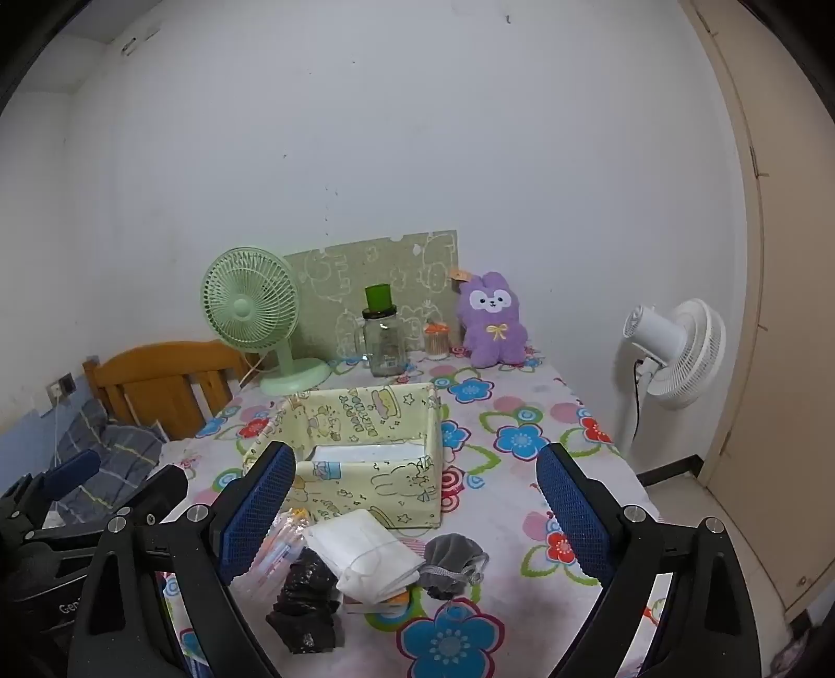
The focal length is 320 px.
The purple plush bunny @ (488, 307) — how wide is it in reality? Answer in a sentence.
Answer:
Width-wise, the purple plush bunny @ (488, 307) comes in at 12.2 centimetres.
How far does the purple plush bunny @ (488, 307) lie from the point of view of this shot? Answer in a sentence.
Answer:
The distance between the lens and the purple plush bunny @ (488, 307) is 66.3 centimetres.
How far away from the viewer does the green lid @ (378, 295) sit? Answer in a sentence.
Answer:
Relative to the camera, the green lid @ (378, 295) sits at a depth of 63.5 centimetres.
